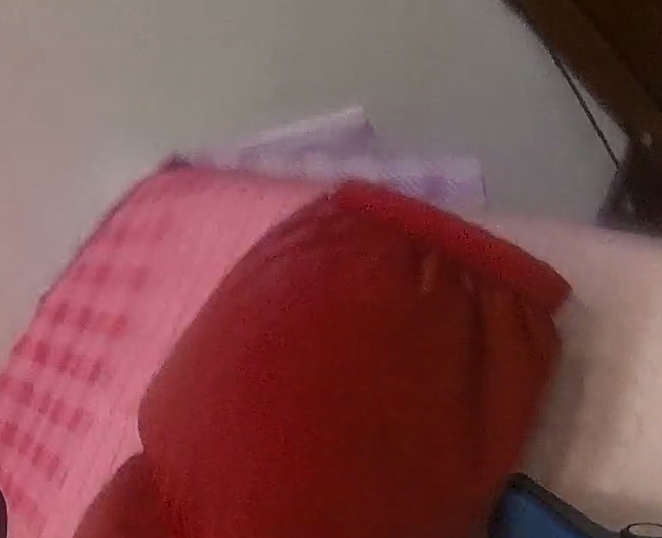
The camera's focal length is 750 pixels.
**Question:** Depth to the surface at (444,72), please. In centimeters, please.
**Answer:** Estimated at 72.7 cm.

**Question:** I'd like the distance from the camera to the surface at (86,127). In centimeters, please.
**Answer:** About 55.2 cm from the camera.

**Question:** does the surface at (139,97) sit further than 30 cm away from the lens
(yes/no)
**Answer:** yes

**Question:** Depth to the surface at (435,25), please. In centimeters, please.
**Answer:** The depth is 71.7 cm.

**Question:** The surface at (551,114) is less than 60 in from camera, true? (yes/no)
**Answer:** yes

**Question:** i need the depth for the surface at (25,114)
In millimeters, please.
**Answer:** It's 527 mm away.

